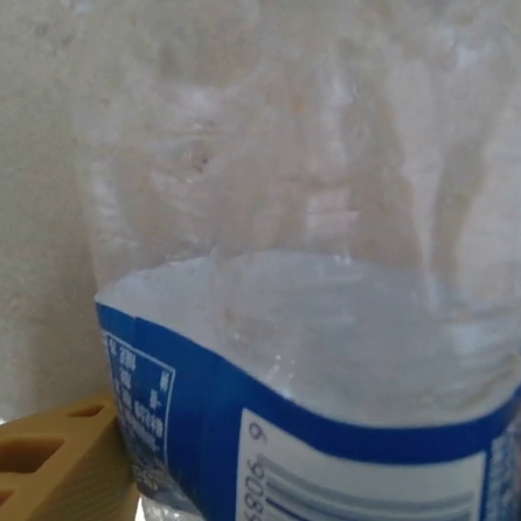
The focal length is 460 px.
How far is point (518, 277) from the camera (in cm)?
11.5
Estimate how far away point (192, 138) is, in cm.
9.0
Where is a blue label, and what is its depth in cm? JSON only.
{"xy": [209, 433], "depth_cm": 5.6}
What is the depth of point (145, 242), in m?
0.09
